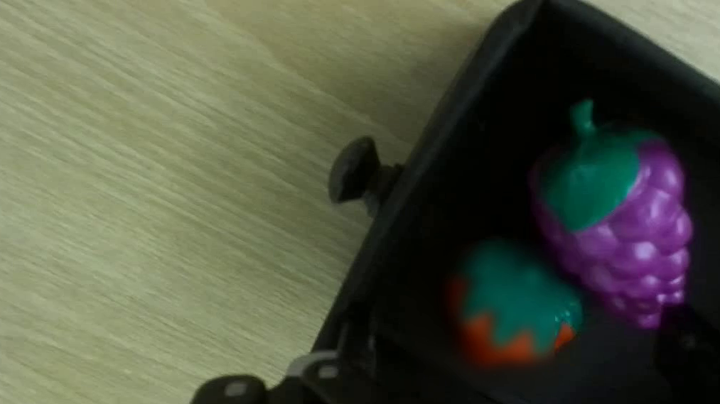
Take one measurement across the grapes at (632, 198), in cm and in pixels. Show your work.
Real size ≈ 4.7 cm
Edges: (578, 280), (668, 145)
Apparent size = √((668 - 578)² + (280 - 145)²) = 162 px
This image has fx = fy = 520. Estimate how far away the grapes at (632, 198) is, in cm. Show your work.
Distance = focal length × real size / apparent size = 520 × 4.7 / 162 = 15.1 cm
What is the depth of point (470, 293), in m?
0.174
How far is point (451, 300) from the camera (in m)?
0.181
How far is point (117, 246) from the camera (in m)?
0.231
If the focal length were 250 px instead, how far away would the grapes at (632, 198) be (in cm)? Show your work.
Distance = focal length × real size / apparent size = 250 × 4.7 / 162 = 7.3 cm
